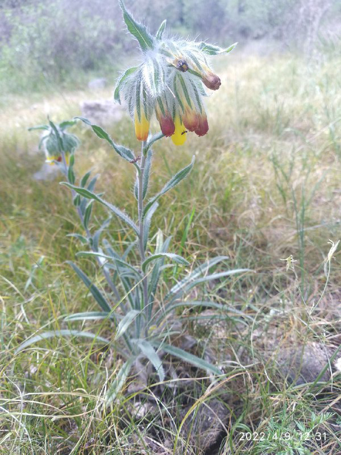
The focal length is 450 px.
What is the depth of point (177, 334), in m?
0.399
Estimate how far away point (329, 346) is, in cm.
37.0
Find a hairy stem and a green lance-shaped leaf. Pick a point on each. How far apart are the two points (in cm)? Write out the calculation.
Hairy stem: pixel (141, 216), depth ≈ 33.6 cm
Green lance-shaped leaf: pixel (59, 334), depth ≈ 36.2 cm
Difference in the image plane ≈ 11.6 cm
Depth difference = 36.2 - 33.6 = 2.6 cm
Straight-line distance = √(difference in the image plane² + depth difference²) = √(11.6² + 2.6²) = 11.9 cm
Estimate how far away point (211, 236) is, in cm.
49.8
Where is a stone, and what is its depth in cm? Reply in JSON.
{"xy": [303, 363], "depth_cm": 36.0}
